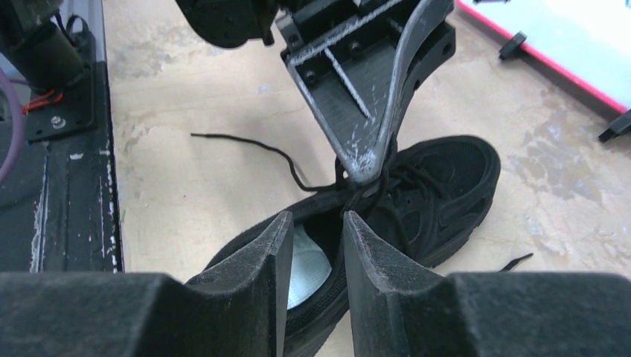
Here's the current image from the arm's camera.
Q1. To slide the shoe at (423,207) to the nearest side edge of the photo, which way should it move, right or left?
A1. Right

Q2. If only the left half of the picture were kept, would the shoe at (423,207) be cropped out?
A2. Yes

